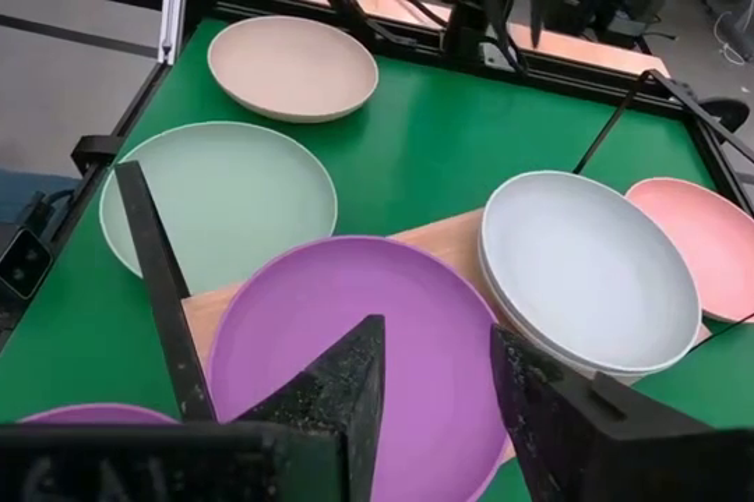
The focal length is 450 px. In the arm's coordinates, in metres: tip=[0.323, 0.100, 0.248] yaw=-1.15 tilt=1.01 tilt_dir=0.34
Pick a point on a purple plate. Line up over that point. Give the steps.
Purple plate: at (346, 278)
Where the gripper would land: (352, 496)
Gap right in the picture ≈ -0.016 m
Gap up in the picture ≈ 0.139 m
Picture right, in the arm's axes = (cos(yaw), sin(yaw)) = (cos(-1.15), sin(-1.15)) = (0.408, -0.913)
Picture up, in the arm's axes = (-sin(yaw), cos(yaw)) = (0.913, 0.408)
Move = gap right · picture right + gap up · picture up = -0.016 · (0.408, -0.913) + 0.139 · (0.913, 0.408) = (0.120, 0.071) m
Goal = tip + move = (0.323, 0.100) + (0.120, 0.071) = (0.443, 0.171) m
Length of the move = √(0.120² + 0.071²) = 0.139 m
Lined up before moving (within 0.02 m)? 0.139 ≥ 0.02, so no
